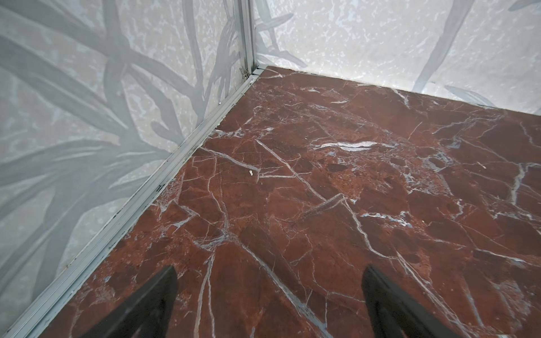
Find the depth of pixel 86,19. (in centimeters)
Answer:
20 cm or so.
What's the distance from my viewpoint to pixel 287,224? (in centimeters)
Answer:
Roughly 22 cm from the viewpoint.
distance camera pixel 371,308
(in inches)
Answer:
Looks like 3 in.
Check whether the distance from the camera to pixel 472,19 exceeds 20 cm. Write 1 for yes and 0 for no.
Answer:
1
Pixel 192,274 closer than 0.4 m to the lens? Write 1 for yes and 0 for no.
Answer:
1
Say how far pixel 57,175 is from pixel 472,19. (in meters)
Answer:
About 0.63 m.
